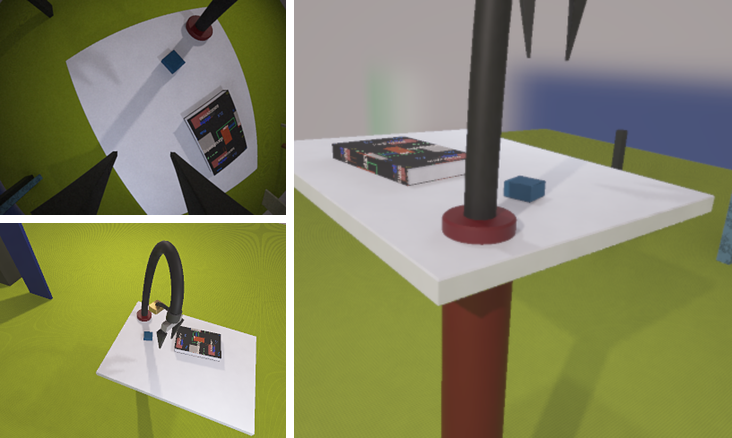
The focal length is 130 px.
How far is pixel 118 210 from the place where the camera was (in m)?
1.295

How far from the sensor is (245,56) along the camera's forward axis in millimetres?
1120

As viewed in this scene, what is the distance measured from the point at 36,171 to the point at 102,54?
2.103m

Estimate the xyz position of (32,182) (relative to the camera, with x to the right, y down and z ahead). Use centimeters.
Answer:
(-153.4, 104.5, 103.9)

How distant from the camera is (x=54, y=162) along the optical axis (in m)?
1.233

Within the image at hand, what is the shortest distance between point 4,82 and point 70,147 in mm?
1721

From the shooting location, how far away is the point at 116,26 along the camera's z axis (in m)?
1.100

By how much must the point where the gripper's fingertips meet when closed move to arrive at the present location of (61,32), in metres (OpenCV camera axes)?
(-0.980, -0.957, 0.944)

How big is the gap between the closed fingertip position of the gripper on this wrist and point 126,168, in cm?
25.7

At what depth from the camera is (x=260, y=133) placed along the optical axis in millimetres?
1209

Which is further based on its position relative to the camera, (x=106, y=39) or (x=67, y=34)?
(x=67, y=34)

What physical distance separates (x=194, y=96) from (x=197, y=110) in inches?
1.57

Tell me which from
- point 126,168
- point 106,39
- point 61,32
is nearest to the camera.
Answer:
point 106,39

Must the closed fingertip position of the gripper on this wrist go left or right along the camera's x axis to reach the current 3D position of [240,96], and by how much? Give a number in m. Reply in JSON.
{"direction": "right", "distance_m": 0.335}

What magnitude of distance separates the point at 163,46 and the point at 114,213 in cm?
197.0

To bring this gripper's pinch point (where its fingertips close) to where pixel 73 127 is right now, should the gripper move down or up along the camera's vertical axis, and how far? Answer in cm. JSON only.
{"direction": "down", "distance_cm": 16.0}

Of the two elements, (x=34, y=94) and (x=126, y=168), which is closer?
(x=126, y=168)

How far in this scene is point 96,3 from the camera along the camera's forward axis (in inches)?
41.90

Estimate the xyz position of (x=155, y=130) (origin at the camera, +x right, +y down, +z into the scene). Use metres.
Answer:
(0.034, 0.066, 0.351)

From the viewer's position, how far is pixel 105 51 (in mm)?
331

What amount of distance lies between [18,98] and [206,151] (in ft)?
7.015

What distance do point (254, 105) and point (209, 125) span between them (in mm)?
1511

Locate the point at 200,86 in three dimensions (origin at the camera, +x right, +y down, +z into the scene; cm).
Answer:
(16.8, -6.1, 34.0)

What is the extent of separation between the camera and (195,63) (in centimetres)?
33.4

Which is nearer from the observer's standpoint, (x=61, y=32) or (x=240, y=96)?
(x=240, y=96)

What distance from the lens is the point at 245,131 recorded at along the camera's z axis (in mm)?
354

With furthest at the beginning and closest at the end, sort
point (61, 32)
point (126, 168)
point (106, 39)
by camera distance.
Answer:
point (61, 32) → point (126, 168) → point (106, 39)
